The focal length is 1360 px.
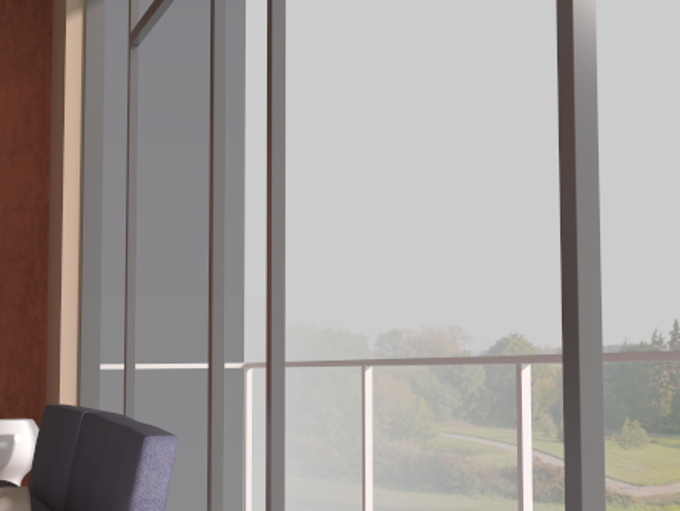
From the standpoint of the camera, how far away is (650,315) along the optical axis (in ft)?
72.6

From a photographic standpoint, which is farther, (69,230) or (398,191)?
(398,191)

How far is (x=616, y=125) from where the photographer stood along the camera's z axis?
22.6 meters

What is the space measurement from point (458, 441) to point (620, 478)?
285 cm

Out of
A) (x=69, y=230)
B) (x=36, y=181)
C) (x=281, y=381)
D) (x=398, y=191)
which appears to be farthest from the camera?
(x=398, y=191)

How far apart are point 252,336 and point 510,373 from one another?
15.8ft

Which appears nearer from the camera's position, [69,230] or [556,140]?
[69,230]

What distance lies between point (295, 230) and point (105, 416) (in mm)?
21567

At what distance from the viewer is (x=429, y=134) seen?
78.1ft

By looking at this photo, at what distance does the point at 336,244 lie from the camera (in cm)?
2428

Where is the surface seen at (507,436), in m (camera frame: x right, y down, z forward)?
(2.83, 3.06, 22.87)

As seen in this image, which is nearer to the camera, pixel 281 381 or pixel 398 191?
pixel 281 381

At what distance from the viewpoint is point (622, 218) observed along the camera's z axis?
22424mm

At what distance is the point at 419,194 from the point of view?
23.8 m

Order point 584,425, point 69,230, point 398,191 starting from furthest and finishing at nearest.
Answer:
point 398,191, point 69,230, point 584,425

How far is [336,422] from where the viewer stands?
24025mm

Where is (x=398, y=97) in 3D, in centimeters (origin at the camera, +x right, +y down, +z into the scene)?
(104, -280, 2407)

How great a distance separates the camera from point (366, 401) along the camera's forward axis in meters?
5.00

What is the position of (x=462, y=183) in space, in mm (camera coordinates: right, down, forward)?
(2130, -1251, 23495)

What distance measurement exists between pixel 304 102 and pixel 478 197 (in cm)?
374

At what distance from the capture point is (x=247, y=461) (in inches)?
262

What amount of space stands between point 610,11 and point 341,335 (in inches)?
288

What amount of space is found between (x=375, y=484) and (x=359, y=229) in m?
4.46
